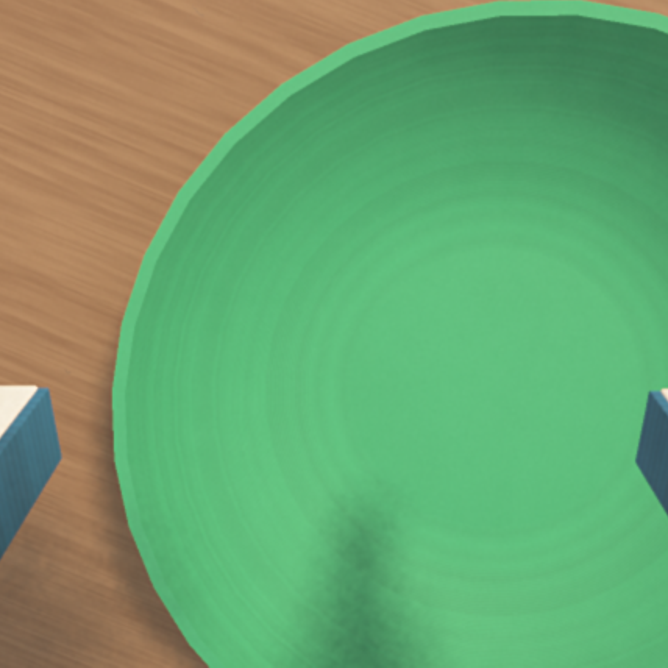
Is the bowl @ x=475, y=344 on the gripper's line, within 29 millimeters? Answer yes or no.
No
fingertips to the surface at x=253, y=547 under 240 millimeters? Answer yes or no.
Yes
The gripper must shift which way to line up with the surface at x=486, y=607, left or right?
Right
